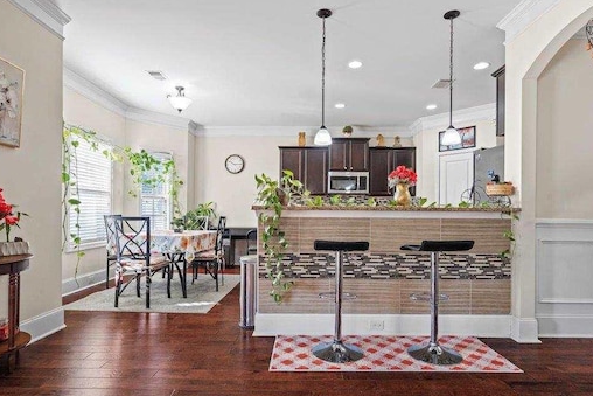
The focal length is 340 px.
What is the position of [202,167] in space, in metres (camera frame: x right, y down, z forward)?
(-1.91, -0.61, 7.05)

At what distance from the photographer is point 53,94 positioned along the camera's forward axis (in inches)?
123

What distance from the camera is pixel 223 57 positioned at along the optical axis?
3.95 meters

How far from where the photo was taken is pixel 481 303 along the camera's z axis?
9.92 feet

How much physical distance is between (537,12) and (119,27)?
3.64 m

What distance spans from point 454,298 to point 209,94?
4.20 meters

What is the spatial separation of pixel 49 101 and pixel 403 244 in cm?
337

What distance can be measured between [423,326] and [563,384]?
1.04 meters

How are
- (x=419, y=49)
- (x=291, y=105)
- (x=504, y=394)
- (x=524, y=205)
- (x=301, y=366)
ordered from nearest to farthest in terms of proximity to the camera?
(x=504, y=394) < (x=301, y=366) < (x=524, y=205) < (x=419, y=49) < (x=291, y=105)

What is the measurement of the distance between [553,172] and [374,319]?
2028 millimetres

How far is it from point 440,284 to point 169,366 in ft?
7.55

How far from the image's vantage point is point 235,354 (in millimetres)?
2607

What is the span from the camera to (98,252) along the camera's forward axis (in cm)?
508

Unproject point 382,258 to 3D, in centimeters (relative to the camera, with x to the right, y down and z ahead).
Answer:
(77, 54, 305)

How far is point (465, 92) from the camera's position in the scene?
16.6 ft

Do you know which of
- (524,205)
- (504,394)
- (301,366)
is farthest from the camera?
(524,205)

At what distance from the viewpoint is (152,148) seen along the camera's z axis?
6238 millimetres

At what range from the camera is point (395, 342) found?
2842 millimetres

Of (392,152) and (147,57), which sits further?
(392,152)

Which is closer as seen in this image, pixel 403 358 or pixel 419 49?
pixel 403 358

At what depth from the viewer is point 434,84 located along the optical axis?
4.72 m

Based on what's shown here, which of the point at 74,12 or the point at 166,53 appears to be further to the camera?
the point at 166,53

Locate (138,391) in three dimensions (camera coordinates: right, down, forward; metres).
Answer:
(-0.96, 1.18, 2.07)
